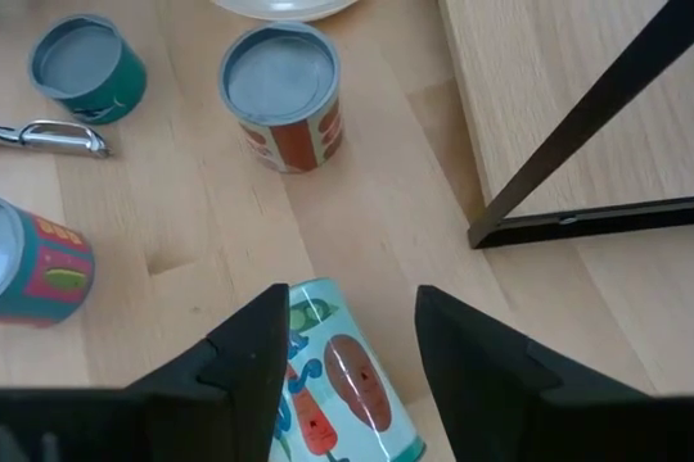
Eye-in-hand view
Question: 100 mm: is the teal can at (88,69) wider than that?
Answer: no

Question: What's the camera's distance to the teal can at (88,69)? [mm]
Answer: 266 mm

